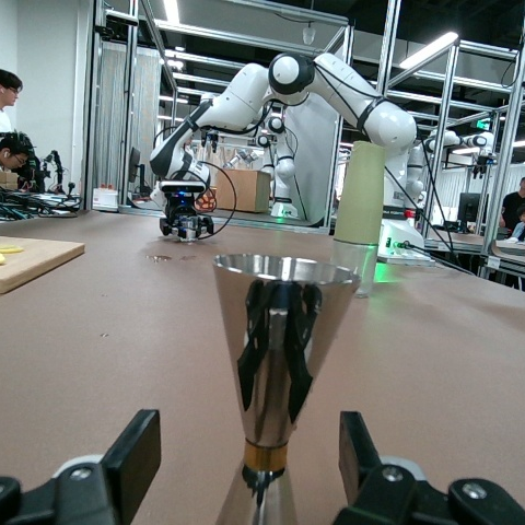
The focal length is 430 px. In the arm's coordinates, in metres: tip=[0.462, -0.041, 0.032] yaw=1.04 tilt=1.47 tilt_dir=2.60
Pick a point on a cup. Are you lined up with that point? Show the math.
Cup: pixel (271, 349)
Where the gripper would land, going straight down: (250, 427)
Error right in the picture ≈ 0.004 m
Error up in the picture ≈ -0.037 m, ignoring height (the point only appears above the landing spot because of the viewpoint)
Picture right, in the arm's axes = (cos(yaw), sin(yaw)) = (cos(1.04), sin(1.04)) = (0.506, 0.862)
Picture up, in the arm's axes = (-sin(yaw), cos(yaw)) = (-0.862, 0.506)
Move = error right × picture right + error up × picture up = 0.004 × (0.506, 0.862) + (-0.037) × (-0.862, 0.506) = (0.034, -0.015) m
Goal = tip + move = (0.462, -0.041) + (0.034, -0.015) = (0.496, -0.056) m
Length of the move = √(0.034² + (-0.015)²) = 0.037 m
Lined up (within 0.02 m)? 0.037 ≥ 0.02, so no
